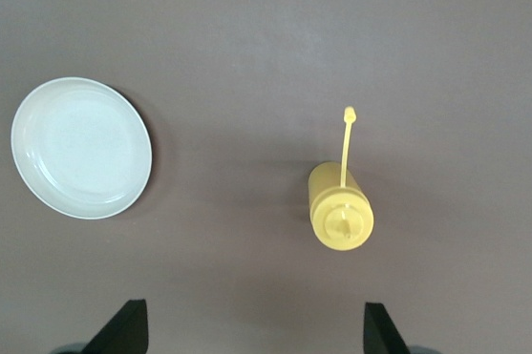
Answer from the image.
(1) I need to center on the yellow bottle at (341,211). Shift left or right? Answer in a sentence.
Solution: Compared with the jaws, the yellow bottle at (341,211) is off to the right.
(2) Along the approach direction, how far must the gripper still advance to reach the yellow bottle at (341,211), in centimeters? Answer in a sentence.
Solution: To be level with the yellow bottle at (341,211), the gripper must still advance 19.3 centimeters.
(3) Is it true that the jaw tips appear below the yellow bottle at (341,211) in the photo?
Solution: Yes.
